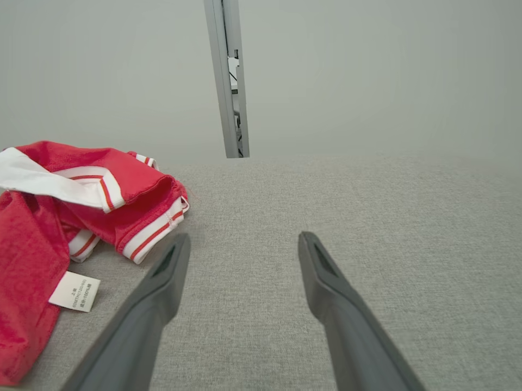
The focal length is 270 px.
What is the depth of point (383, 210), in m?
0.281
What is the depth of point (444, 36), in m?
0.557
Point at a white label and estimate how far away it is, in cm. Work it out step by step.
Position in the image: (72, 296)
Opposite edges: (57, 286), (94, 297)
Apparent size = √((94 - 57)² + (297 - 286)²) = 39 px
True size ≈ 2.9 cm
Distance from the camera = focal length × true size / apparent size = 270 × 2.9 / 39 = 20.1 cm
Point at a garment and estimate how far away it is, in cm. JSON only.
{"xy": [86, 196], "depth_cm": 21.4}
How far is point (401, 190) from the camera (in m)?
0.314
